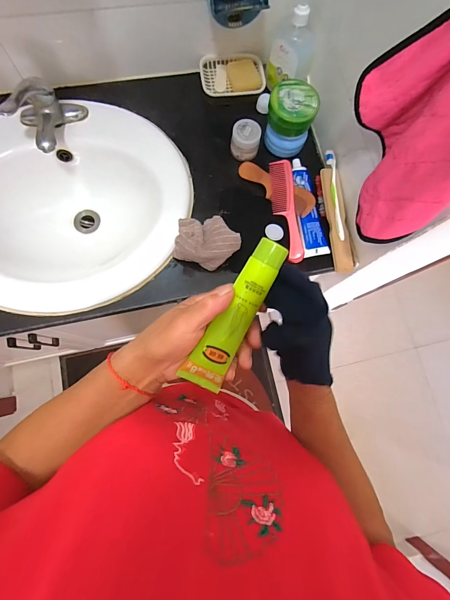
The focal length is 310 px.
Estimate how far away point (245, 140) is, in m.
0.607
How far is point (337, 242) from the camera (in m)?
0.598
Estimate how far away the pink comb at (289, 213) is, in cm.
61.5
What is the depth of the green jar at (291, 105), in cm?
59.4
